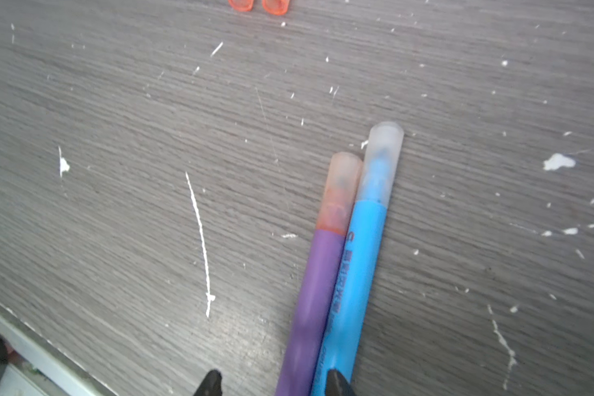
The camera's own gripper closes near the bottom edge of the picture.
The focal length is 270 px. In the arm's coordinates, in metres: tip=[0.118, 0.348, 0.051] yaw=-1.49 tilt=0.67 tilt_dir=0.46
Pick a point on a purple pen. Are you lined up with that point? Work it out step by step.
Purple pen: pixel (299, 364)
Spot straight below the gripper: (297, 360)
Offset right in the image ≈ 0.000 m
Offset up in the image ≈ -0.001 m
Image right, in the arm's axes = (cos(yaw), sin(yaw)) = (cos(-1.49), sin(-1.49)) = (0.081, -0.997)
Image up, in the arm's axes = (-sin(yaw), cos(yaw)) = (0.997, 0.081)
Move = offset right × image right + offset up × image up = 0.000 × (0.081, -0.997) + (-0.001) × (0.997, 0.081) = (-0.001, 0.000) m
New position = tip + move = (0.118, 0.348) + (-0.001, 0.000) = (0.117, 0.348) m
Length of the move = √((-0.001)² + 0.000²) = 0.001 m
Lined up (within 0.02 m)? 0.001 < 0.02, so yes
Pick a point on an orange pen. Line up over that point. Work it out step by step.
Orange pen: pixel (272, 5)
Spot straight below the gripper: (297, 360)
Offset right in the image ≈ -0.016 m
Offset up in the image ≈ 0.176 m
Image right, in the arm's axes = (cos(yaw), sin(yaw)) = (cos(-1.49), sin(-1.49)) = (0.081, -0.997)
Image up, in the arm's axes = (-sin(yaw), cos(yaw)) = (0.997, 0.081)
Move = offset right × image right + offset up × image up = -0.016 × (0.081, -0.997) + 0.176 × (0.997, 0.081) = (0.174, 0.030) m
New position = tip + move = (0.118, 0.348) + (0.174, 0.030) = (0.292, 0.378) m
Length of the move = √(0.174² + 0.030²) = 0.177 m
Lined up to begin with (within 0.02 m)? 0.177 ≥ 0.02, so no
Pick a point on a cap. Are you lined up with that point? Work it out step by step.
Cap: pixel (386, 136)
Spot straight below the gripper: (297, 360)
Offset right in the image ≈ 0.041 m
Offset up in the image ≈ 0.093 m
Image right, in the arm's axes = (cos(yaw), sin(yaw)) = (cos(-1.49), sin(-1.49)) = (0.081, -0.997)
Image up, in the arm's axes = (-sin(yaw), cos(yaw)) = (0.997, 0.081)
Move = offset right × image right + offset up × image up = 0.041 × (0.081, -0.997) + 0.093 × (0.997, 0.081) = (0.096, -0.033) m
New position = tip + move = (0.118, 0.348) + (0.096, -0.033) = (0.214, 0.315) m
Length of the move = √(0.096² + (-0.033)²) = 0.102 m
Lined up (within 0.02 m)? 0.102 ≥ 0.02, so no
